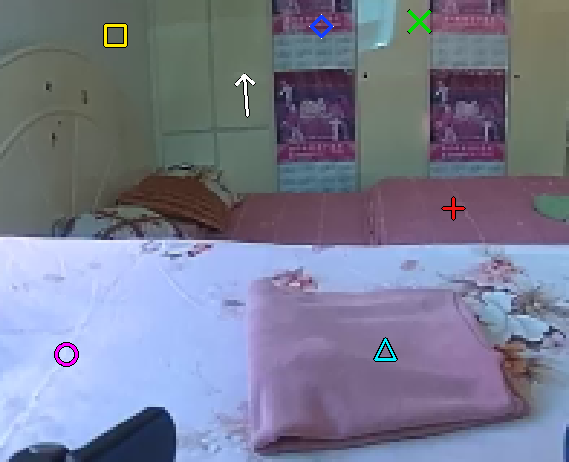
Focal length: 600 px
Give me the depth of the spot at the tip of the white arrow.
277 cm
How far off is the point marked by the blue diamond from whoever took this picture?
268 cm
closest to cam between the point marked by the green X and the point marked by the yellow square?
the point marked by the yellow square
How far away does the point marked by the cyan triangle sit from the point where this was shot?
53 cm
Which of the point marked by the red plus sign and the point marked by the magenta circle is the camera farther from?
the point marked by the red plus sign
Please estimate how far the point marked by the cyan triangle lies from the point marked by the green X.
243 cm
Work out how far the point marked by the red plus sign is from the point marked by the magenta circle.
157 cm
